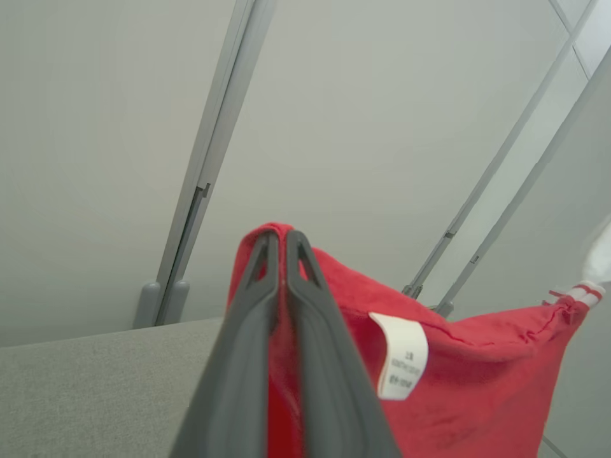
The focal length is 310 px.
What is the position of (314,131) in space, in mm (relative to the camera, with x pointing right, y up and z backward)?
(20, 218, -697)

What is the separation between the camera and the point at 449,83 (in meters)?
0.827

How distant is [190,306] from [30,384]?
474 millimetres

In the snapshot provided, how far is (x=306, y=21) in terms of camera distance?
563mm

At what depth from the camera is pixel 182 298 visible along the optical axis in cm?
73.4

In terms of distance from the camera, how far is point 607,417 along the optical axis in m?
0.847

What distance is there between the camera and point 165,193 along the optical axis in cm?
59.3

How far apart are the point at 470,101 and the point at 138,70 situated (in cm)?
87.0

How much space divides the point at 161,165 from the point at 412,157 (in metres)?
0.674

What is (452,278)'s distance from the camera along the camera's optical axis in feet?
4.371

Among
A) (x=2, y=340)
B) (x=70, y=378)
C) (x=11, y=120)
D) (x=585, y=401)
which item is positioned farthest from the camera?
(x=585, y=401)

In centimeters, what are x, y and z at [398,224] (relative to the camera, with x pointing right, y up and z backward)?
(30.6, 1.4, -104.7)

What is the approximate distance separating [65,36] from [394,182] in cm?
80.5

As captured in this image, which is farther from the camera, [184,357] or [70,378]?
[184,357]

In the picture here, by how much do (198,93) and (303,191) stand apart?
332 mm

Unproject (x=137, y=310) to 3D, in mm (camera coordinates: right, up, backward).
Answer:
(-387, -188, -699)

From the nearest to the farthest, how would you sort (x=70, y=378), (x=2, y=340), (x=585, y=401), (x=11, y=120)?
(x=70, y=378), (x=11, y=120), (x=2, y=340), (x=585, y=401)

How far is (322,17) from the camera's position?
0.575 meters

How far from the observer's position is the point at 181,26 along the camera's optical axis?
0.467 meters

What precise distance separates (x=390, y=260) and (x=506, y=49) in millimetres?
726

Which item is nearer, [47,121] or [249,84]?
[47,121]

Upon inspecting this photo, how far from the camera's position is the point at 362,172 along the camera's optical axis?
0.835m

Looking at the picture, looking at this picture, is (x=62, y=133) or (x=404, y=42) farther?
(x=404, y=42)
